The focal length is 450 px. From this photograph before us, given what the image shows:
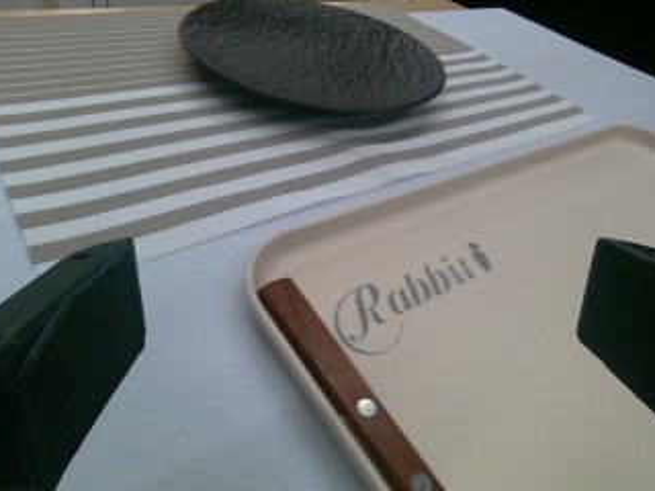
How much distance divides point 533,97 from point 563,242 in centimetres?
22.2

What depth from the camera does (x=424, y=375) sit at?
17.6 cm

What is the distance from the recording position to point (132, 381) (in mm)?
152

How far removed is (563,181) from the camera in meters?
0.31

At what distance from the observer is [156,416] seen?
0.477 feet

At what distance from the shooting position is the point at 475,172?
0.28 m

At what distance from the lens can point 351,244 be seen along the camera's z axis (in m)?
0.22

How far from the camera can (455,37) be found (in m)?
0.51

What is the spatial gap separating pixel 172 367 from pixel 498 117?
0.33 meters

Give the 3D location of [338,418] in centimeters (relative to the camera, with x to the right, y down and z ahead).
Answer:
(0.4, 5.7, 14.7)

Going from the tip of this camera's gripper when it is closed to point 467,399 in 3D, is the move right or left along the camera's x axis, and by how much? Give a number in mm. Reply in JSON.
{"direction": "right", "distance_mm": 48}

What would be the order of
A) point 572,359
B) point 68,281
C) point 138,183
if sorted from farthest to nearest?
1. point 138,183
2. point 572,359
3. point 68,281

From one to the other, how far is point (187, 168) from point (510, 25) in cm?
52.3

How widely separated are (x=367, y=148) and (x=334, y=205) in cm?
6.9

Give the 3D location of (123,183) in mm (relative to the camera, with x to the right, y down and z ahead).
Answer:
(-104, -32, 224)

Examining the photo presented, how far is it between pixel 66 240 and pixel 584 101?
1.518ft

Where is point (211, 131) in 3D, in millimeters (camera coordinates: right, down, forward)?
(-72, -70, 273)

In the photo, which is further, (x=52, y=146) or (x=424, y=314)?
(x=52, y=146)

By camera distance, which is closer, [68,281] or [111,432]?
[68,281]

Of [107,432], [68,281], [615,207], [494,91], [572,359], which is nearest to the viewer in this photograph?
[68,281]

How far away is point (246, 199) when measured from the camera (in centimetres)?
23.3

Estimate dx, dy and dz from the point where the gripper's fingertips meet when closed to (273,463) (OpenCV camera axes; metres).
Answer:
(-0.024, 0.068, 0.031)

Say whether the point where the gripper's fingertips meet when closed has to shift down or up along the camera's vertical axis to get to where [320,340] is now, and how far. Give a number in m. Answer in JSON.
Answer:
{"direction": "down", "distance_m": 0.033}

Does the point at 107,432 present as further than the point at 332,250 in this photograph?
No

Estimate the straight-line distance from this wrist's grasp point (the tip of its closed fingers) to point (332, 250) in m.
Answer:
0.10

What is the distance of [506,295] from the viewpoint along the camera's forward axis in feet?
0.71

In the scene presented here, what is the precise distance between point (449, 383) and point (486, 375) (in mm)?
18
